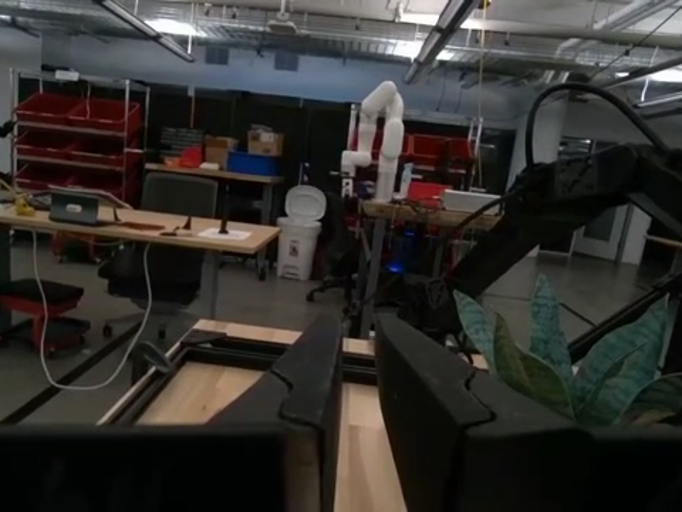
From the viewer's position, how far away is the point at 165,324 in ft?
8.43

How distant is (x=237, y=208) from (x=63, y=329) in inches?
79.09

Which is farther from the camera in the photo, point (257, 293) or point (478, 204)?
point (257, 293)

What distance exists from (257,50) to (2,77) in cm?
275.7

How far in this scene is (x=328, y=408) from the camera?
0.232 feet

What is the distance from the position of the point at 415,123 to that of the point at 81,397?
3167 mm

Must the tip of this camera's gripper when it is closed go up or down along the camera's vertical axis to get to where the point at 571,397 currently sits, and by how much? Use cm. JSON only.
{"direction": "down", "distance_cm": 8.1}

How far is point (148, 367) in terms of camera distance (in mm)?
624

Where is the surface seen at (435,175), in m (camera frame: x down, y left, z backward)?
(-0.616, -0.720, -3.585)

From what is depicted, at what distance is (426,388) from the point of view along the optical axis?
0.07m

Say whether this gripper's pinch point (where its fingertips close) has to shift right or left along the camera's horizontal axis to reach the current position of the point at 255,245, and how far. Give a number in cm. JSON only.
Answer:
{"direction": "left", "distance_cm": 39.2}

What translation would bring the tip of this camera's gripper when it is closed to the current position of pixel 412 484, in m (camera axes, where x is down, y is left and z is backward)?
(0.019, -0.008, 0.031)

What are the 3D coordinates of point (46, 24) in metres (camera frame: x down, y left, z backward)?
(-2.460, 3.141, -4.698)

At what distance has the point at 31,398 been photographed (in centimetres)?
191.8

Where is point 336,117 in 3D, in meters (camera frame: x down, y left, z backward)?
(-1.272, 0.052, -4.238)

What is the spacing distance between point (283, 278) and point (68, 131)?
90.45 inches

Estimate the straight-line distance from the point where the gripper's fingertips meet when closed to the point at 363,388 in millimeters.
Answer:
589

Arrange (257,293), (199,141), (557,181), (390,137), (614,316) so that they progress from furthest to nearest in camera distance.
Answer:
(199,141) > (257,293) > (390,137) > (614,316) > (557,181)

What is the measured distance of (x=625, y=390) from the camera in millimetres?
329

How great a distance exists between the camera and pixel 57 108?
393.3 cm

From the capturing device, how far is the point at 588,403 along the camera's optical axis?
33.2cm

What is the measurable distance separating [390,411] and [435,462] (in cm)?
2.3

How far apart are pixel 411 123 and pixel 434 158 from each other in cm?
51.8

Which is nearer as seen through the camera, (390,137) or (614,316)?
(614,316)

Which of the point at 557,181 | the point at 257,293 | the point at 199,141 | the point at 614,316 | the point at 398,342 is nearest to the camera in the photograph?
the point at 398,342

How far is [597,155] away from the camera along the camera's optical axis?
0.42m

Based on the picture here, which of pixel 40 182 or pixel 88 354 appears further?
pixel 40 182
